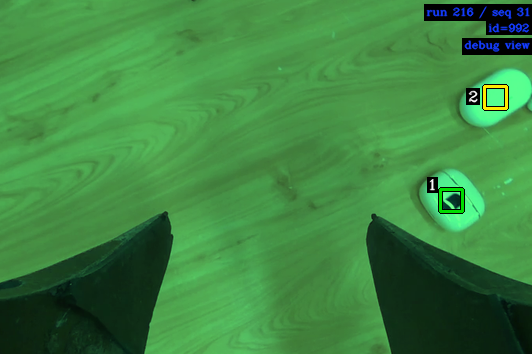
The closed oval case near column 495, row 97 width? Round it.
Approx. 4 cm.

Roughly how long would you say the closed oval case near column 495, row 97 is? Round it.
Approx. 7 cm.

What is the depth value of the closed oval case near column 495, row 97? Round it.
Approx. 30 cm.

